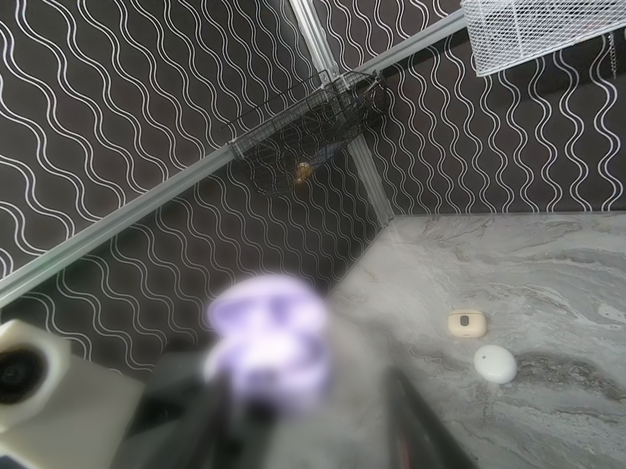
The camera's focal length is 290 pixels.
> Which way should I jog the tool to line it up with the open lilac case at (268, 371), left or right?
Left.
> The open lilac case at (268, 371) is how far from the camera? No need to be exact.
About 10 cm.
